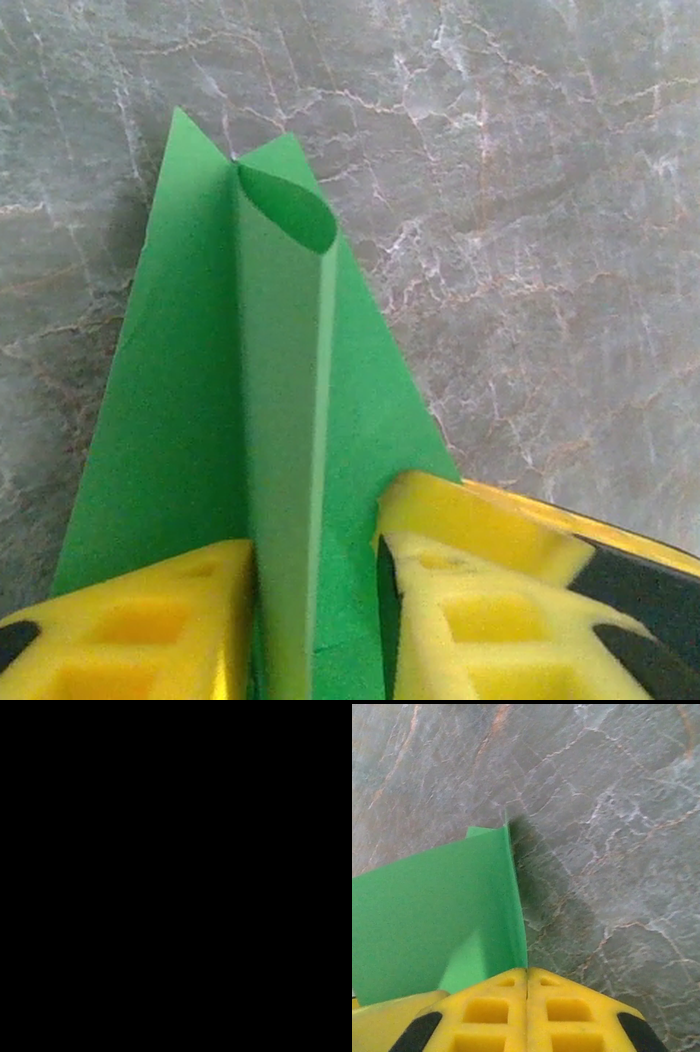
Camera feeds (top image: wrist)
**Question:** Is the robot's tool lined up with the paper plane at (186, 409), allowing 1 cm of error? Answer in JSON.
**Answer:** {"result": false}

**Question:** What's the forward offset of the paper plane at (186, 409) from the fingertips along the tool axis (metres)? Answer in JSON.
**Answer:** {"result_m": 0.014}

